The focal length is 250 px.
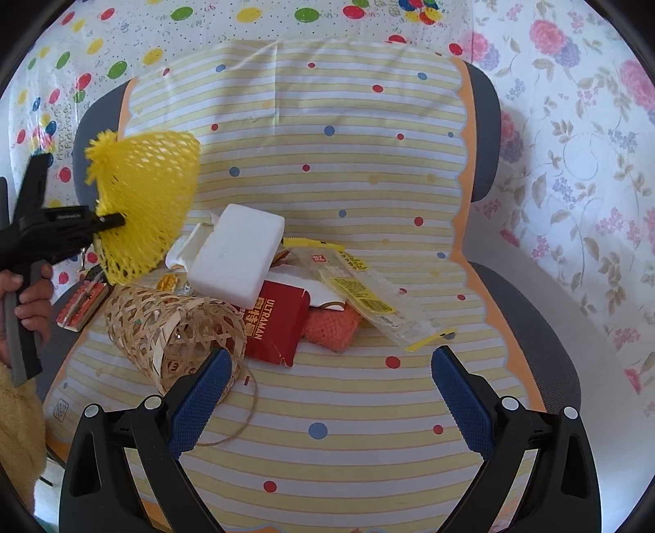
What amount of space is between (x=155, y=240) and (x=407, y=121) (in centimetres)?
35.2

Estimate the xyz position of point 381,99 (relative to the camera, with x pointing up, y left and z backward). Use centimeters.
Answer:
(24.8, -7.1, -28.0)

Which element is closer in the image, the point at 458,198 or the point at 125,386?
the point at 125,386

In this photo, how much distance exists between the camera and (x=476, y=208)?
2.070 ft

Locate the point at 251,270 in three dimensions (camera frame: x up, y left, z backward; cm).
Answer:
(0.8, 7.2, -22.5)

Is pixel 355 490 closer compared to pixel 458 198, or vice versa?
pixel 355 490

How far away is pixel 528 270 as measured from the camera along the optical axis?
1.598ft

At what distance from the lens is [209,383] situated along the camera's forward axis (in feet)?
0.28

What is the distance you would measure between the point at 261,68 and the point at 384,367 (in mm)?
399

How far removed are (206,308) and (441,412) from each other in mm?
211

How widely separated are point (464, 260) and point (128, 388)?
0.49 meters

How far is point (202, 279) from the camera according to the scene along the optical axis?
0.705 ft

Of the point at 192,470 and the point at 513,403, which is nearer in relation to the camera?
the point at 513,403

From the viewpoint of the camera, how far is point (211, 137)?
0.27 metres

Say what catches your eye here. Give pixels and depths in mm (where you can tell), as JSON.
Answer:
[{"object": "striped cloth", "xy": [328, 451], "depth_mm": 160}, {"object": "woven bamboo basket", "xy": [176, 332]}, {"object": "yellow net bag", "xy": [143, 205]}, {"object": "white foam block", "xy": [238, 254], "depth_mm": 229}, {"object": "loose string", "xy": [251, 411]}, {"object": "red Ultraman box", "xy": [274, 324], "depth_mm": 230}]

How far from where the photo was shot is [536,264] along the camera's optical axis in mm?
459

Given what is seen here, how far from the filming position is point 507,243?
0.54 metres

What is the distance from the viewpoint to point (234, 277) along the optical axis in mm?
220
